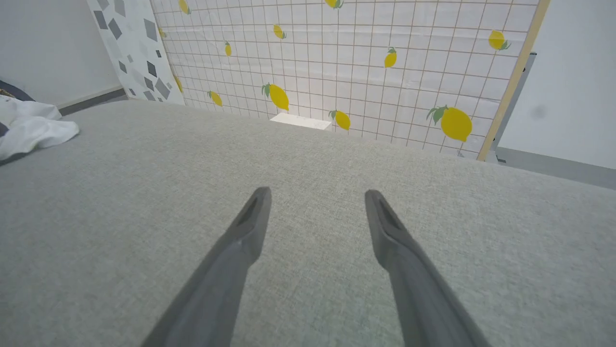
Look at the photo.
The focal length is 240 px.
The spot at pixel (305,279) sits 119 mm from the camera.
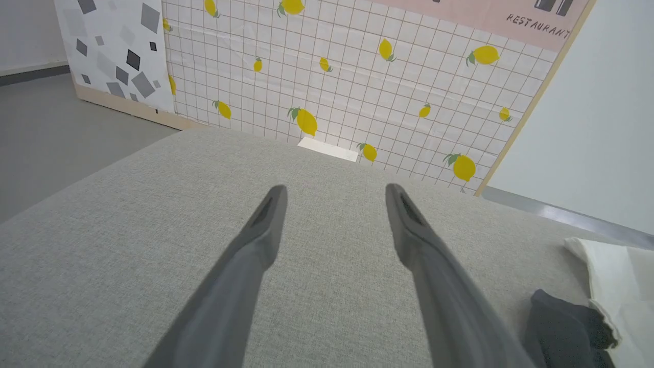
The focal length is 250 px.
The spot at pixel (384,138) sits 868 mm from the camera.
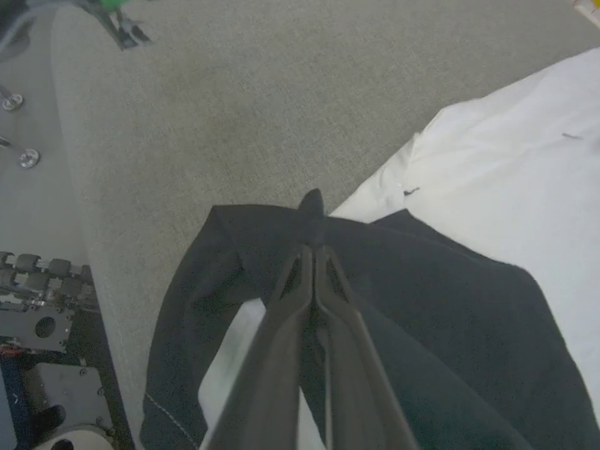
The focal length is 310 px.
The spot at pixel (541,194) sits 191 mm from the camera.
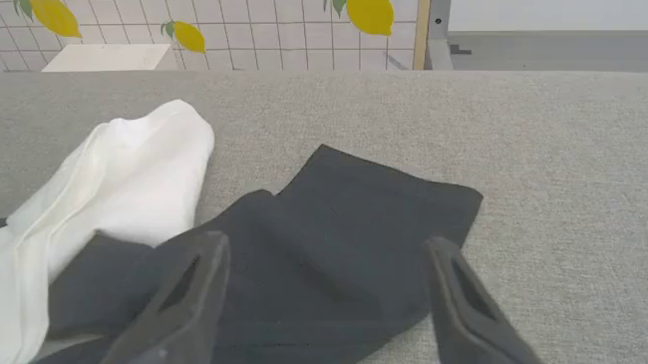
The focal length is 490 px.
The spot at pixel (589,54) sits 994 mm from the camera.
